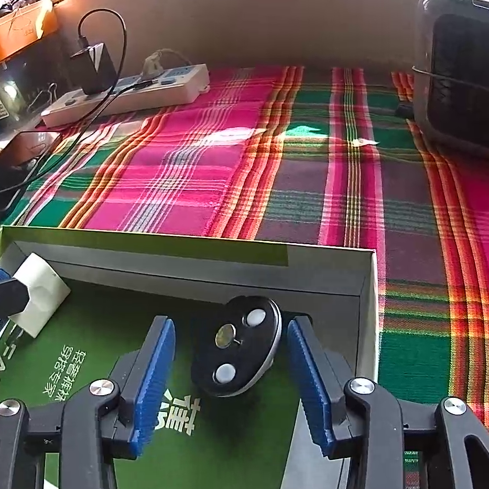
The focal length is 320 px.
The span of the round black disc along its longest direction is five centimetres.
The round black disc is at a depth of twelve centimetres.
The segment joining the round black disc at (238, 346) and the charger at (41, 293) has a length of twelve centimetres.
